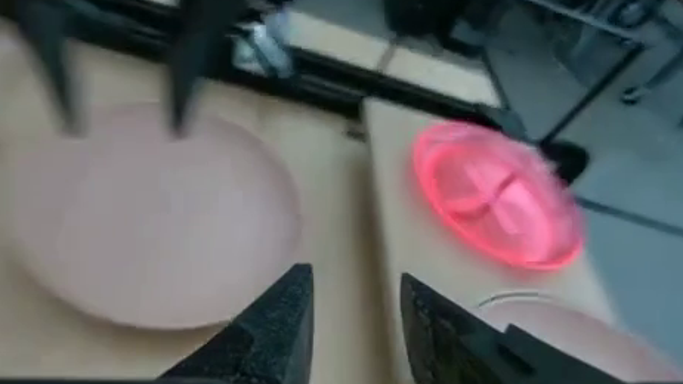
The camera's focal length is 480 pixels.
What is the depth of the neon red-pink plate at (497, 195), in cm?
37.4
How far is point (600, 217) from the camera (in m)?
2.089
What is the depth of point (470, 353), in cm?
6.7
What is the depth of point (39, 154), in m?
0.329
